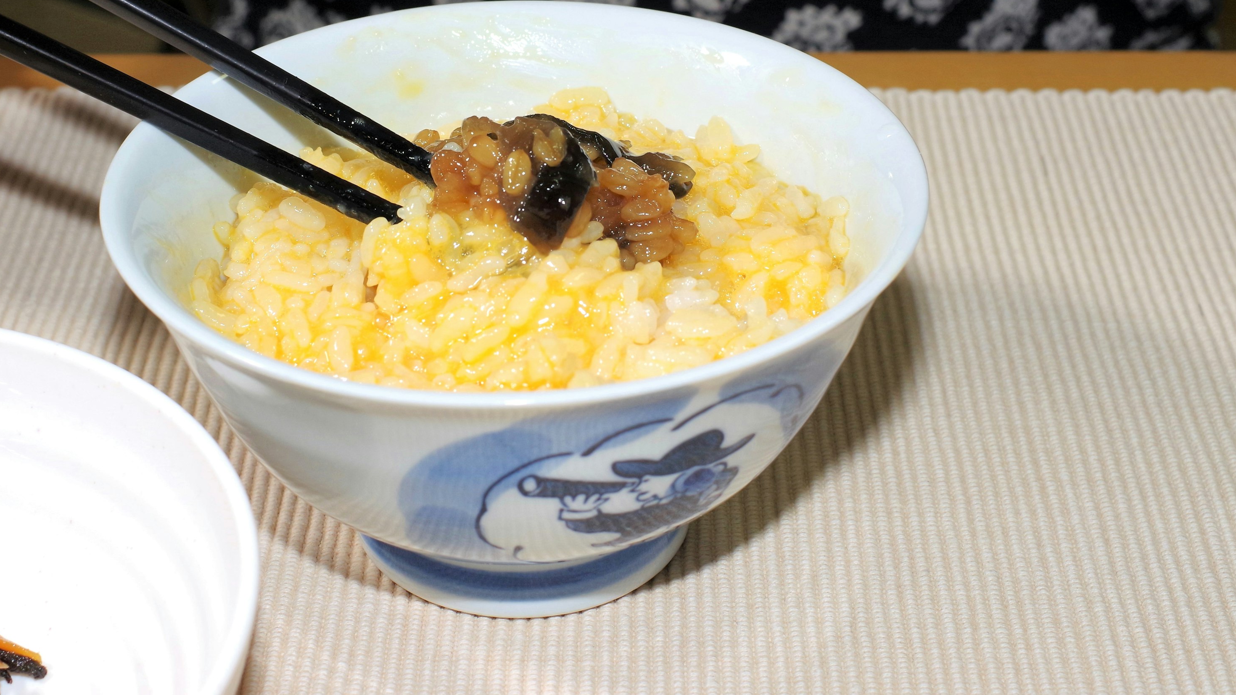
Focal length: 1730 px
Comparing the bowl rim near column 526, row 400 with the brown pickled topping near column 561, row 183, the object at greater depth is the brown pickled topping.
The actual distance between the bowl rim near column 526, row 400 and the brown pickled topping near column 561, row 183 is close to 5.0 cm.
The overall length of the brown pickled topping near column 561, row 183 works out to 4.6 cm.
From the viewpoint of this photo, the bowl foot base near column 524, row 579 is 26.7 cm away.
